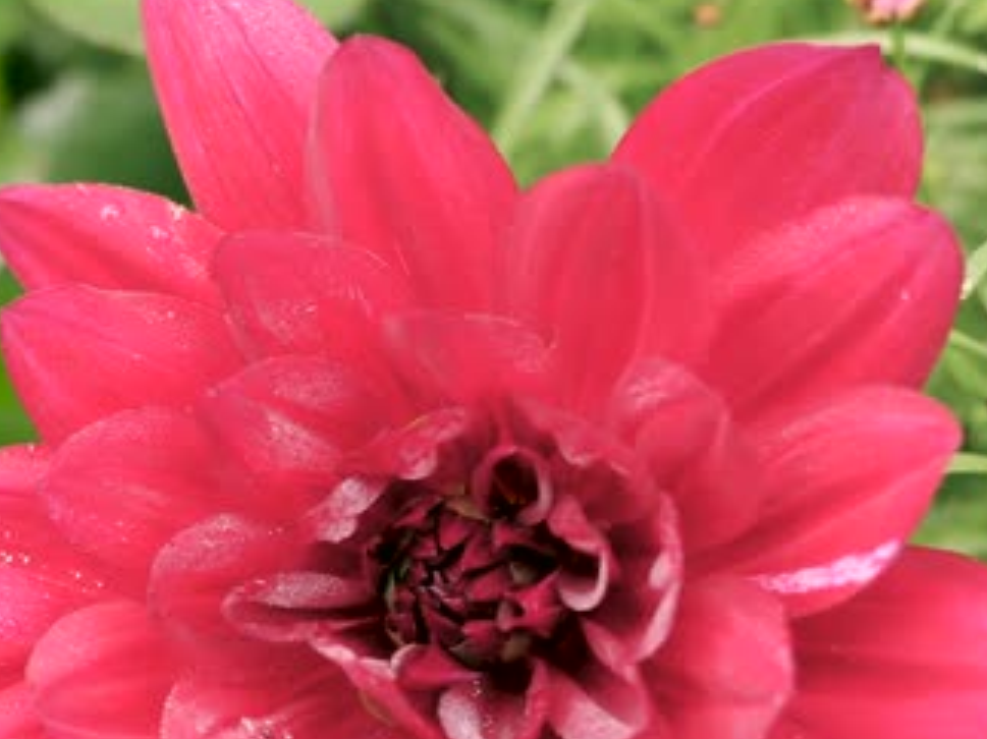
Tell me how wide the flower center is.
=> approximately 18 mm
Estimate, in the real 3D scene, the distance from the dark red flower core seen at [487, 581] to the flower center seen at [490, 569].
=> approximately 1 mm
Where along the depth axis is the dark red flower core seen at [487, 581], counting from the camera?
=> approximately 263 mm
